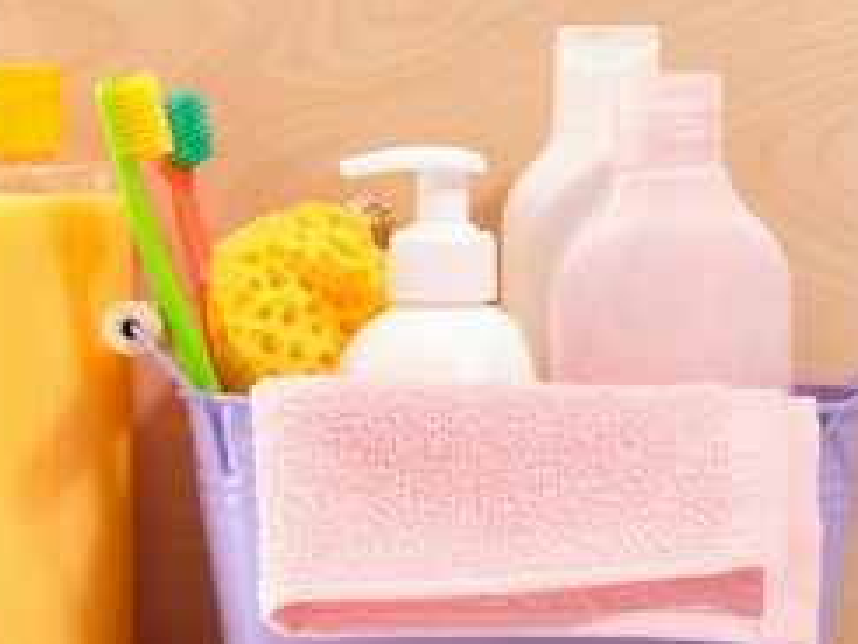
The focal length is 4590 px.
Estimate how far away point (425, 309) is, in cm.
141.8
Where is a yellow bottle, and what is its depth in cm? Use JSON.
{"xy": [12, 411], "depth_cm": 145.5}
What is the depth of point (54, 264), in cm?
145.8
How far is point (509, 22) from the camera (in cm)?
153.1
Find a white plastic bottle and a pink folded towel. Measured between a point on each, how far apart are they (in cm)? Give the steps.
White plastic bottle: pixel (565, 169), depth ≈ 146.9 cm
Pink folded towel: pixel (541, 512), depth ≈ 138.5 cm
Difference across the image ≈ 10.3 cm
Depth difference = 146.9 - 138.5 = 8.4 cm
Straight-line distance = √(difference across the image² + depth difference²) = √(10.3² + 8.4²) = 13.3 cm
